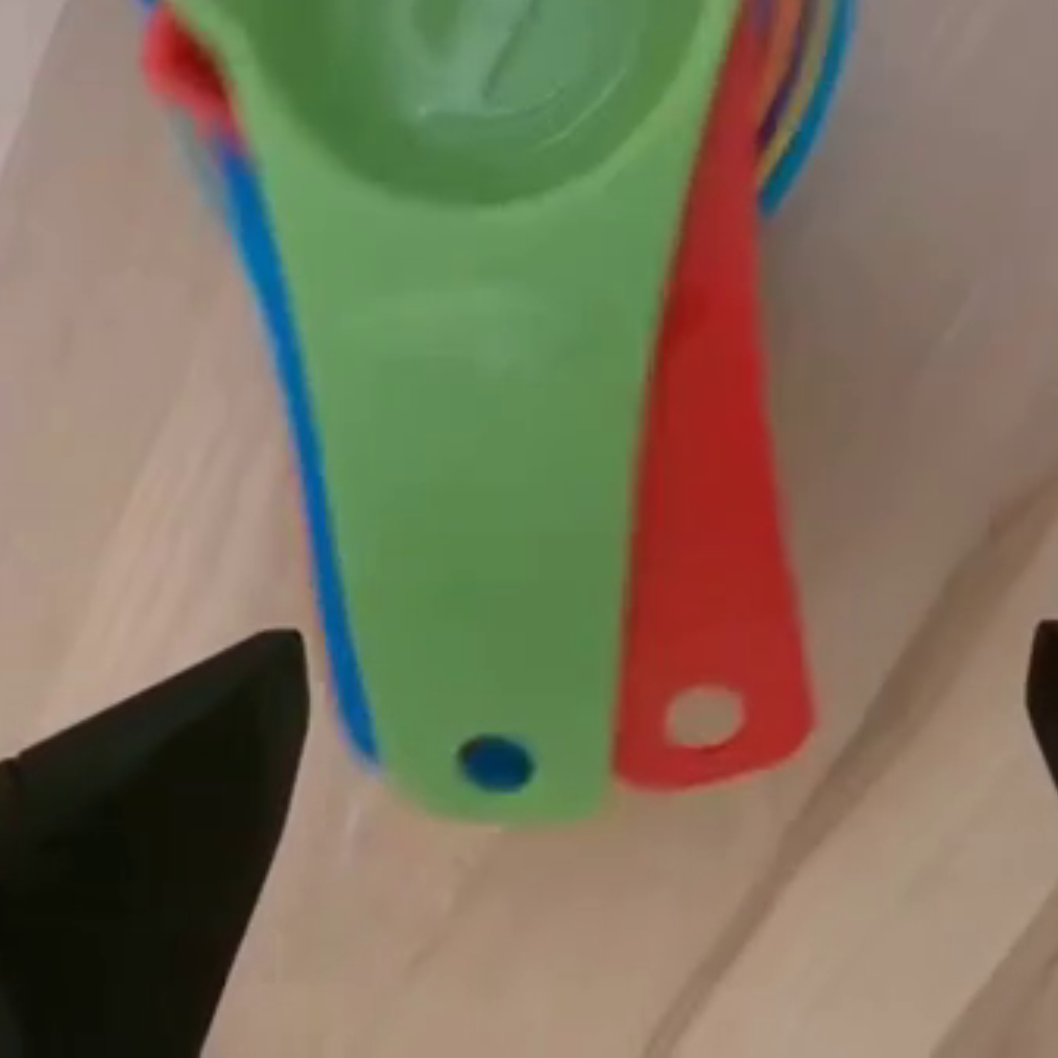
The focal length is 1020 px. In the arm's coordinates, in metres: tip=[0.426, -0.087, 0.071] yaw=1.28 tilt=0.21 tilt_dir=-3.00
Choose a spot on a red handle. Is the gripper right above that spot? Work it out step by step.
Red handle: pixel (708, 561)
Spot straight below the gripper: (677, 645)
Gap right in the picture ≈ 0.003 m
Gap up in the picture ≈ 0.011 m
Picture right, in the arm's axes = (cos(yaw), sin(yaw)) = (cos(1.28), sin(1.28)) = (0.287, 0.958)
Picture up, in the arm's axes = (-sin(yaw), cos(yaw)) = (-0.958, 0.287)
Move = gap right * picture right + gap up * picture up = 0.003 * (0.287, 0.958) + 0.011 * (-0.958, 0.287) = (-0.010, 0.006) m
Target = tip + move = (0.426, -0.087) + (-0.010, 0.006) = (0.416, -0.081) m
Length of the move = sqrt((-0.010)^2 + 0.006^2) = 0.012 m
Lined up (within 0.02 m)? 0.012 < 0.02, so yes
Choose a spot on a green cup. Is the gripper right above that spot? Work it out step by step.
Green cup: pixel (486, 308)
Spot straight below the gripper: (677, 645)
Gap right in the picture ≈ -0.021 m
Gap up in the picture ≈ 0.040 m
Picture right, in the arm's axes = (cos(yaw), sin(yaw)) = (cos(1.28), sin(1.28)) = (0.287, 0.958)
Picture up, in the arm's axes = (-sin(yaw), cos(yaw)) = (-0.958, 0.287)
Move = gap right * picture right + gap up * picture up = -0.021 * (0.287, 0.958) + 0.040 * (-0.958, 0.287) = (-0.044, -0.009) m
Target = tip + move = (0.426, -0.087) + (-0.044, -0.009) = (0.382, -0.096) m
Length of the move = sqrt((-0.044)^2 + (-0.009)^2) = 0.045 m
Lined up (within 0.02 m)? 0.045 >= 0.02, so no
